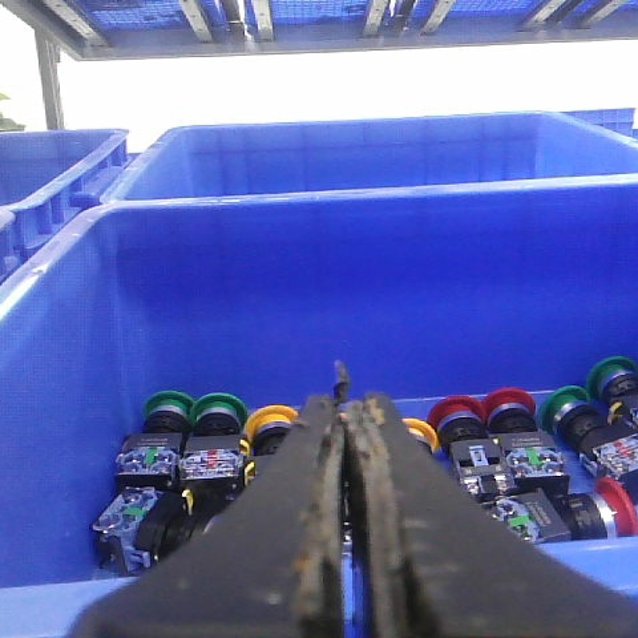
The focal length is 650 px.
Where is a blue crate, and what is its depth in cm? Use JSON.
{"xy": [503, 146], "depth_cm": 74.1}
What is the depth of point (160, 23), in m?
1.868
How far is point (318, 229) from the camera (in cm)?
42.4
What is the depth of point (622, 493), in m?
0.343
